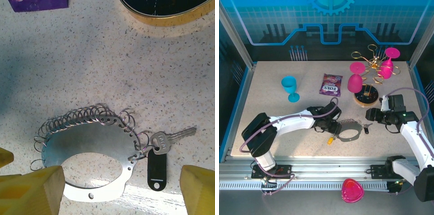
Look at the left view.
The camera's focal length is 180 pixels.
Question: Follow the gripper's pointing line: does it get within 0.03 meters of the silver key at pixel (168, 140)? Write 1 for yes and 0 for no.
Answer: 0

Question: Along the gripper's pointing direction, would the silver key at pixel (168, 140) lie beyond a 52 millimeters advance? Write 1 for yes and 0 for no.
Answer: 1

